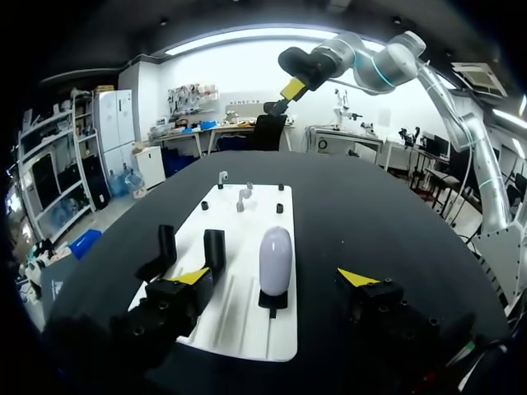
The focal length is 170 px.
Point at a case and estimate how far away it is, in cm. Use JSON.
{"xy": [277, 257], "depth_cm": 11.5}
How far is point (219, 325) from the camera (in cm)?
11.2
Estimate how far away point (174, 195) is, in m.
0.328
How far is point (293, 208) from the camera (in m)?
0.290
